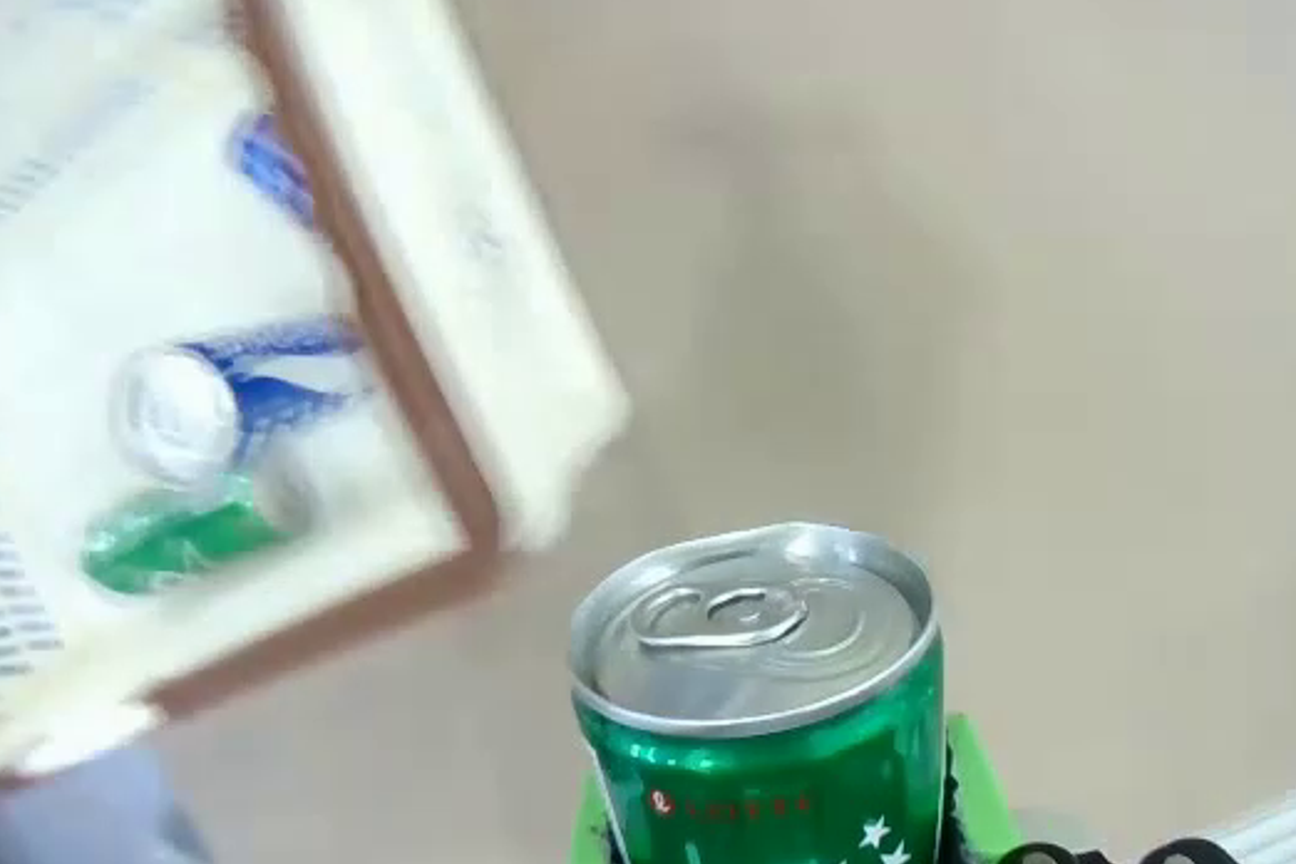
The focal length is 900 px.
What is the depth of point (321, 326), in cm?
38.6
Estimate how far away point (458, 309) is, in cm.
23.2
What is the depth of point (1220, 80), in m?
0.34
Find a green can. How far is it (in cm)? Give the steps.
Location: (760, 669)
Edges: (619, 840), (942, 783)
Size in pixels = √((942 - 619)² + (840 - 783)²) = 328 px
True size ≈ 4.5 cm
Distance = focal length × true size / size in pixels = 900 × 4.5 / 328 = 12.3 cm
